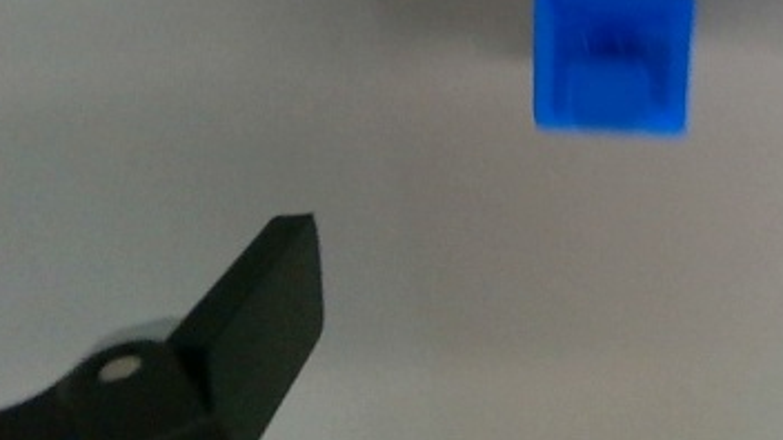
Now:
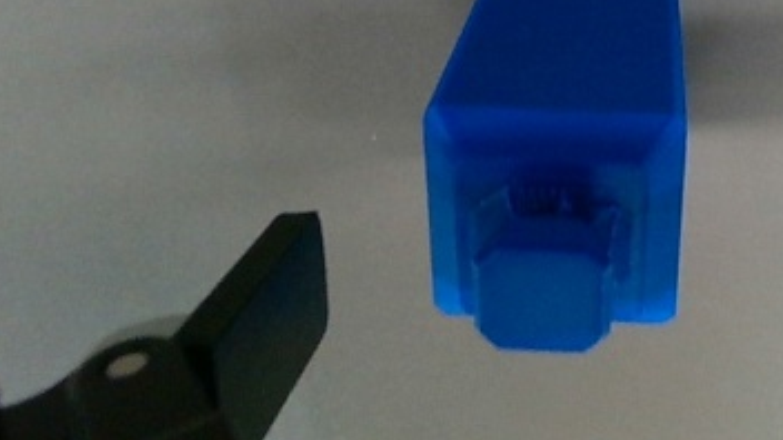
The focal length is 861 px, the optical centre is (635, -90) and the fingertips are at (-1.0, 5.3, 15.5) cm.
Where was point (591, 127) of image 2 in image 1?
[637, 2]
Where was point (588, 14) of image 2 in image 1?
out of view
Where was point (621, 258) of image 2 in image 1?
[652, 84]
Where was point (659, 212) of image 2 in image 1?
[676, 56]
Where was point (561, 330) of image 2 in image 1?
[618, 117]
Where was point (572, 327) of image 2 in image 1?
[625, 116]
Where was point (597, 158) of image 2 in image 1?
[639, 23]
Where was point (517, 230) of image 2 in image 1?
[593, 57]
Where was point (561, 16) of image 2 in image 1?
out of view
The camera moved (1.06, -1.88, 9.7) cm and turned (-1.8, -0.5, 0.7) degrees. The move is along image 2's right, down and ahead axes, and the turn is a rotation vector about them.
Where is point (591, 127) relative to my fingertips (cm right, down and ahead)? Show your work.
Match in image 1: (637, 2)
Lens distortion: small
Without the rotation = (637, 2) rotated by (1.8, 0.5, -0.7) degrees = (645, -25)
Shift in y = -25 - 127 = -152 px
Pixels from centre = -25 - (-90) = 65 px
Depth = (focal length * move down - pixels from centre * move ahead) / shift = (861 * (-1.88) - 65 * 9.7) / (-152) = (-1618.68 - 630.5) / (-152) = -2249.18 / (-152) = 14.8 cm
Right of the camera = (x - centre x) * depth / focal length = (591 - 635) * 14.8 / 861 = -0.8 cm
Down from the camera = (y - centre y) * depth / focal length = (127 - (-90)) * 14.8 / 861 = 3.7 cm
Offset = (right, down, depth) - fingertips = (-0.8, 3.7, 14.8) - (-1.0, 5.3, 15.5) = (0.2, -1.6, -0.7) cm
Between the fingers? maybe
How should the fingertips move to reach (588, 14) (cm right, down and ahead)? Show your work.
Match in image 1: out of view, so can't triangulate
Depth ≈ 18.4 cm
Right of the camera = (x - centre x) * depth / focal length = (588 - 635) * 18.4 / 861 = -1.0 cm
Down from the camera = (y - centre y) * depth / focal length = (14 - (-90)) * 18.4 / 861 = 2.2 cm
Offset = (right, down, depth) - fingertips = (-1.0, 2.2, 18.4) - (-1.0, 5.3, 15.5) = (0.0, -3.1, 2.9) cm
Between the fingers? no
